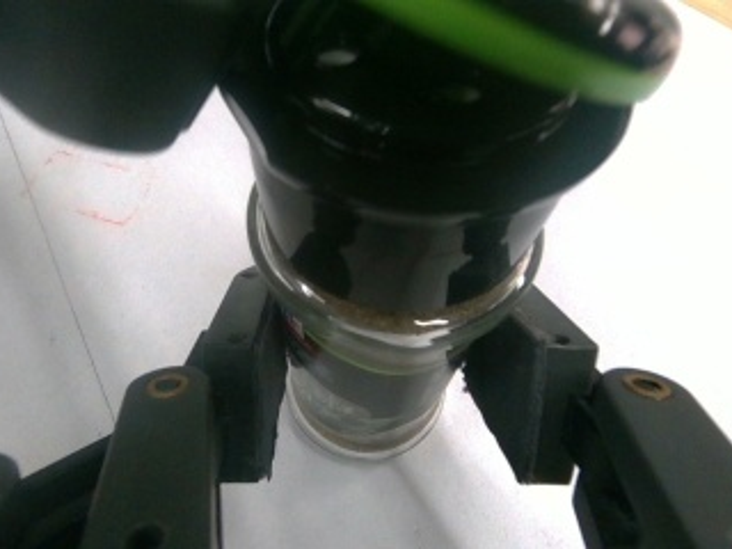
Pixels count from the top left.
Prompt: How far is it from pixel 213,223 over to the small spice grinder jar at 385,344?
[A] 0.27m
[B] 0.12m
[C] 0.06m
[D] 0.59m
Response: B

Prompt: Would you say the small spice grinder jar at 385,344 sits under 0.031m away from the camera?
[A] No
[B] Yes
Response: A

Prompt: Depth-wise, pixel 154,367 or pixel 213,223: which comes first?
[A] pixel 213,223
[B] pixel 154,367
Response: B

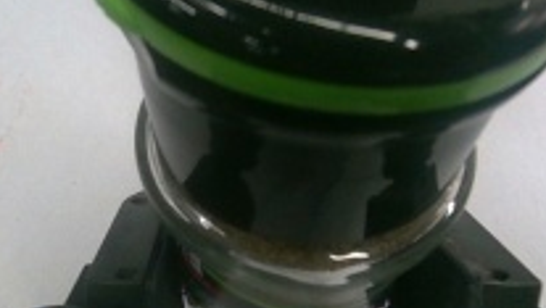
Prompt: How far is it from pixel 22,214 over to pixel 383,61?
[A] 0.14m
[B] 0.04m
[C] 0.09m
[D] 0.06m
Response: A

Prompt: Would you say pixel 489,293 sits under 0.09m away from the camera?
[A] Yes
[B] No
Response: A

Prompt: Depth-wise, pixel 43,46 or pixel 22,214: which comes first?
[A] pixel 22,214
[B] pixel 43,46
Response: A

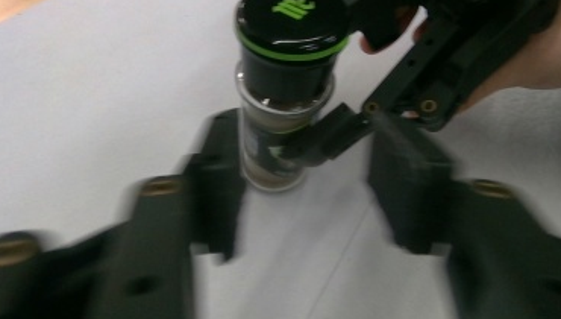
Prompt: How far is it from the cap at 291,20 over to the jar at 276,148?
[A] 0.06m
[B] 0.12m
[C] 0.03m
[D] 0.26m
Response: A

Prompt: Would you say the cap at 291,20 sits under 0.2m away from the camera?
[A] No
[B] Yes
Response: B

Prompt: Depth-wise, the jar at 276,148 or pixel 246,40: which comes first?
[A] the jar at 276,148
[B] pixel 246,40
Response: B

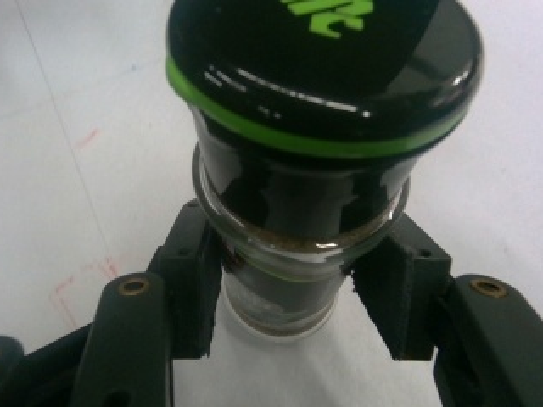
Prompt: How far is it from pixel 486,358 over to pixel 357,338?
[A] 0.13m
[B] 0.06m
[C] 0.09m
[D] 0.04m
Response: C

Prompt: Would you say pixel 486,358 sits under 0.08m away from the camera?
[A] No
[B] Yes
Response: B

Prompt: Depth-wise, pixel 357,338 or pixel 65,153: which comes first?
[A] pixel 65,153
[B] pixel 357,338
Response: B

